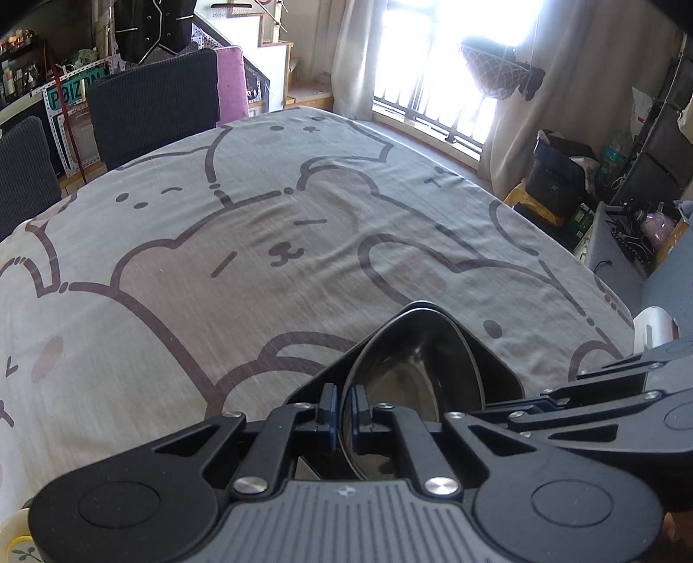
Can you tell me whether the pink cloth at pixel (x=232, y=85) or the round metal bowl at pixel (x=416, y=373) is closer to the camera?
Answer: The round metal bowl.
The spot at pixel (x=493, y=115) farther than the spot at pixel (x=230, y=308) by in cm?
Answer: 148.0 centimeters.
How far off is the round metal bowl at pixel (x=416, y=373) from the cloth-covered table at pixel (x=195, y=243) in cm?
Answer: 24.9 centimeters.
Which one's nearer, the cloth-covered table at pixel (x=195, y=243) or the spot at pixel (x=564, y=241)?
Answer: The cloth-covered table at pixel (x=195, y=243).
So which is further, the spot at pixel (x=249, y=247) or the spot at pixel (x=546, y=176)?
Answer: The spot at pixel (x=546, y=176).
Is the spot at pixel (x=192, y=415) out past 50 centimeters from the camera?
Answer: No.
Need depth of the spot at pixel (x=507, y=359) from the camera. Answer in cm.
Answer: 26.7 centimeters.
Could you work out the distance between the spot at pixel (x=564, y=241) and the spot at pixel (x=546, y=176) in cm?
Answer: 38.1 centimeters.
